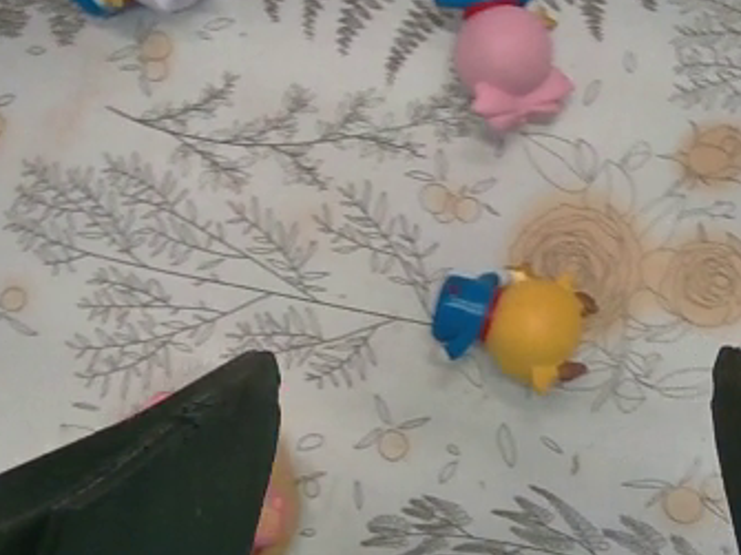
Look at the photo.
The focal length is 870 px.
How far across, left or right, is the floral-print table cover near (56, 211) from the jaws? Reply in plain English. For the fingers to line up with the floral-print table cover near (56, 211), the hand should shift 143 mm left.
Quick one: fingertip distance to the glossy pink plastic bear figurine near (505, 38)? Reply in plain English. Measured at the fingertips, my distance to the glossy pink plastic bear figurine near (505, 38) is 129 mm.
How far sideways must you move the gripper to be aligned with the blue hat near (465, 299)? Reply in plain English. The TCP must translate sideways to align with the blue hat near (465, 299), by 9 mm left.
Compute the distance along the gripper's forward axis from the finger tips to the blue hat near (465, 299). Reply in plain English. Along the tool axis, the blue hat near (465, 299) sits beyond the tool tip by 68 mm.
